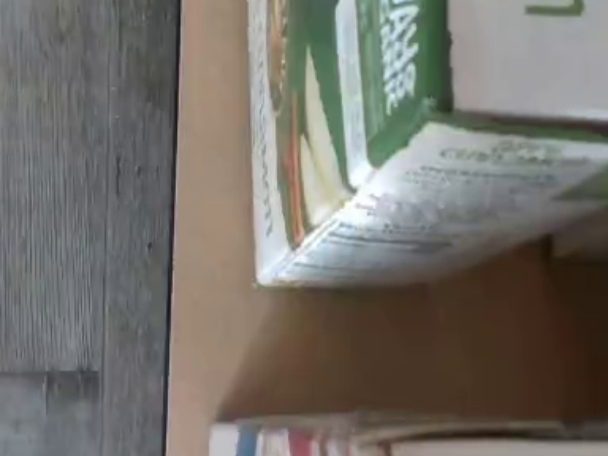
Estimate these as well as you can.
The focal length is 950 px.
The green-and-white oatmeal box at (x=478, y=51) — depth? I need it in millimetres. 148
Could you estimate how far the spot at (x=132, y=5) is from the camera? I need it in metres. 0.44
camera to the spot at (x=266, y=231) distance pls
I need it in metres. 0.30
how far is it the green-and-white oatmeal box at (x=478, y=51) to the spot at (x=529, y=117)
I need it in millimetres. 13
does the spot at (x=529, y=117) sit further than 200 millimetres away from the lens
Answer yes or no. no
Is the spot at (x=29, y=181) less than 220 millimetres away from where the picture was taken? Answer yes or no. no
